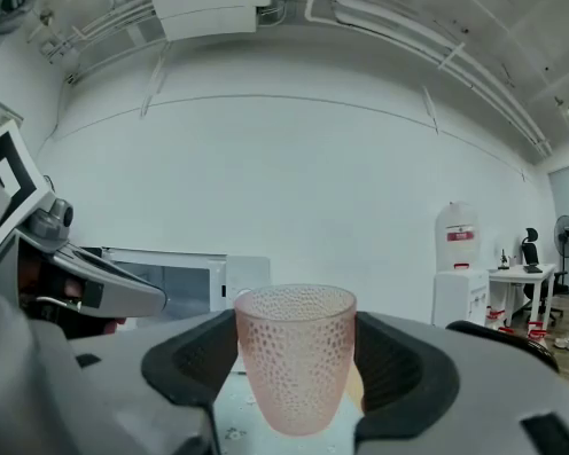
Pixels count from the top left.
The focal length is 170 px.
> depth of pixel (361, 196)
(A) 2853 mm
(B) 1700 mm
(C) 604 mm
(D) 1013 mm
D
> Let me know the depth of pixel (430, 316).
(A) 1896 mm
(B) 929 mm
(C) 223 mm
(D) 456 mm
B
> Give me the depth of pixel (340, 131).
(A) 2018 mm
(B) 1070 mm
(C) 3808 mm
B
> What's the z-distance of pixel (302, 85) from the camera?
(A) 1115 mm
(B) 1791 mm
A
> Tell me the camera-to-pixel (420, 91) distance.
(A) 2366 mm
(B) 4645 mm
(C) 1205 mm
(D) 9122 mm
C
